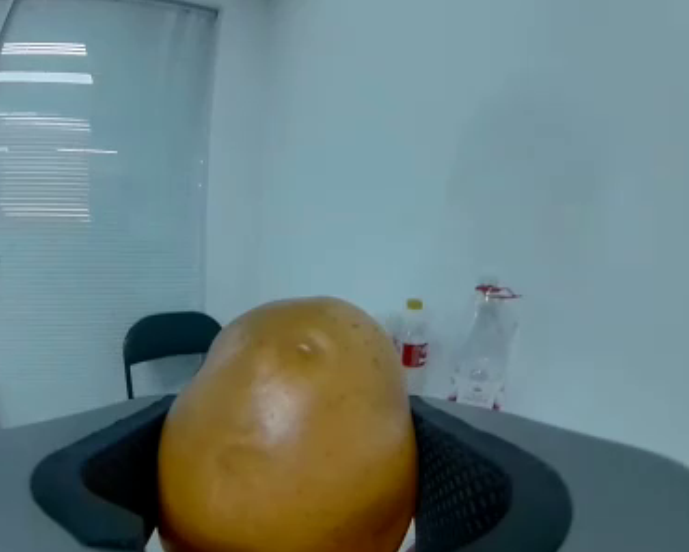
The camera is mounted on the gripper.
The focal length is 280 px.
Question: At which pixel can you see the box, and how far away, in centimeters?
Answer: I don't see the box anywhere in the frame.

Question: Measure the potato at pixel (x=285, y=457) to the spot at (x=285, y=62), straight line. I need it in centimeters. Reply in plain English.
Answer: The direct distance between the potato at pixel (x=285, y=457) and the spot at (x=285, y=62) works out to 148.6 centimeters.

